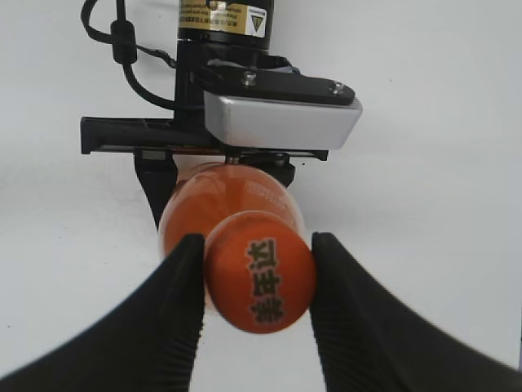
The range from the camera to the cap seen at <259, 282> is 10.2cm.
